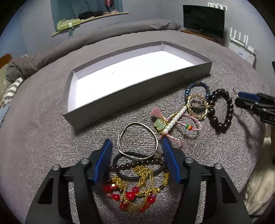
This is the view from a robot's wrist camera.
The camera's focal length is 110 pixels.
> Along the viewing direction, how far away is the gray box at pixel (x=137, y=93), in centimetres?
13.6 centimetres
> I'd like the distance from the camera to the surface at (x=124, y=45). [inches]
16.4 inches
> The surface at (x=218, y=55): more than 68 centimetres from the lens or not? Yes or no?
no
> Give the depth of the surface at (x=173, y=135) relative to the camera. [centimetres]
12.3 centimetres
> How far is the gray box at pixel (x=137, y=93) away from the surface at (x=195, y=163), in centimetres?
10.5 centimetres
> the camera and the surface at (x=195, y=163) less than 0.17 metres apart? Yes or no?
yes
